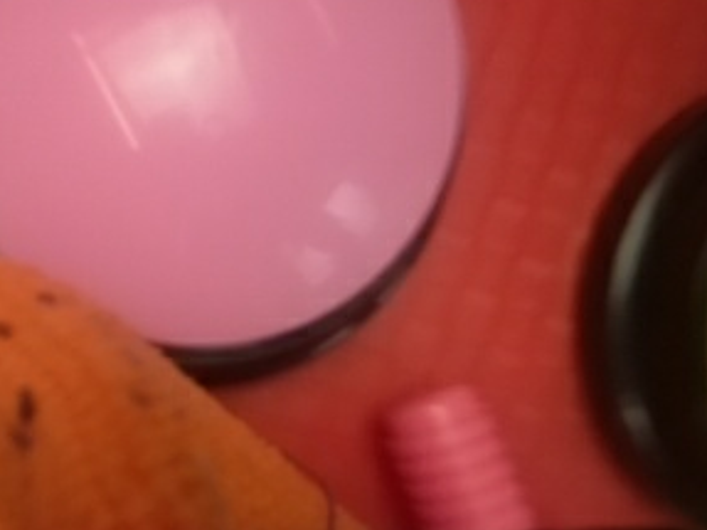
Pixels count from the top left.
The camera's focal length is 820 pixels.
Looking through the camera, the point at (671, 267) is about 0.14m away.
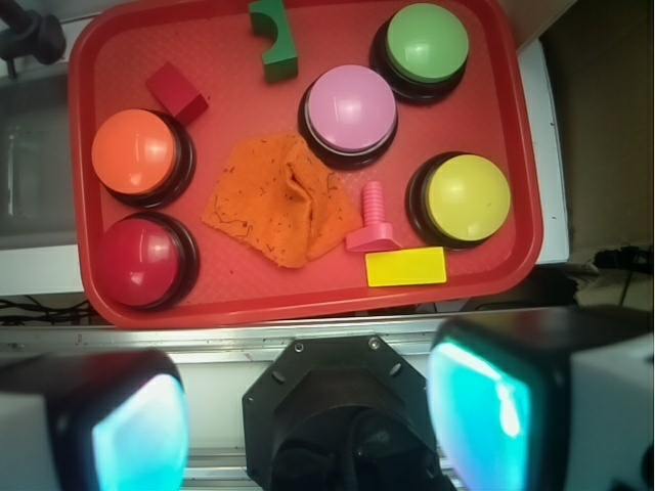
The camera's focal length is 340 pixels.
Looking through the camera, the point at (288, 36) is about 0.28m away.
